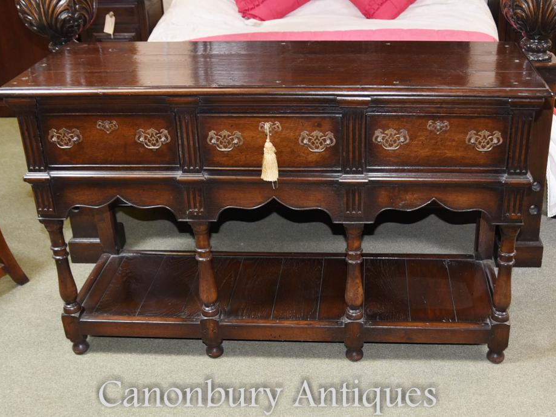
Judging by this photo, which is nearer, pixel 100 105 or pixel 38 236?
pixel 100 105

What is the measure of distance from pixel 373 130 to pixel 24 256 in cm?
179

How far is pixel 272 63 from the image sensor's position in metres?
2.28

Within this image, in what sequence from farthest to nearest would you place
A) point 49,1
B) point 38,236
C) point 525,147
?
point 38,236 → point 49,1 → point 525,147

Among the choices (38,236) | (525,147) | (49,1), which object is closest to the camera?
(525,147)

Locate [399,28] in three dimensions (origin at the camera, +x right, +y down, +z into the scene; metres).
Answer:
(0.57, -0.84, 3.48)

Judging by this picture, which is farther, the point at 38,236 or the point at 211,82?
the point at 38,236

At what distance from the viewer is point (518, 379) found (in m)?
2.33

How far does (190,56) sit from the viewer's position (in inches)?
94.3

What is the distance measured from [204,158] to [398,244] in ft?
4.17

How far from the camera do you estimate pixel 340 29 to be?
351 centimetres

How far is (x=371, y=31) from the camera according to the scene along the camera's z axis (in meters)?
3.45

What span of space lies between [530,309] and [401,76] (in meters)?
1.09

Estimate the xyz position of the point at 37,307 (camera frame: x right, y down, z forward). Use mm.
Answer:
(-912, 375, 2797)

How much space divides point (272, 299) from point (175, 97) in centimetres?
82

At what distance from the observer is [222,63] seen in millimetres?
2303

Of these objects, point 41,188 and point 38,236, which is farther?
point 38,236

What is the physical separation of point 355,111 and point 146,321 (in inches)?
39.1

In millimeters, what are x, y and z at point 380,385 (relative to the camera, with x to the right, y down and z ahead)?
(320, 554, 2321)

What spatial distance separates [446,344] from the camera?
8.21 feet

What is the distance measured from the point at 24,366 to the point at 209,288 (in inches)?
27.3

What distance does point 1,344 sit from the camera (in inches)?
102

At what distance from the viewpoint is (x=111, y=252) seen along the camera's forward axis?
9.27ft
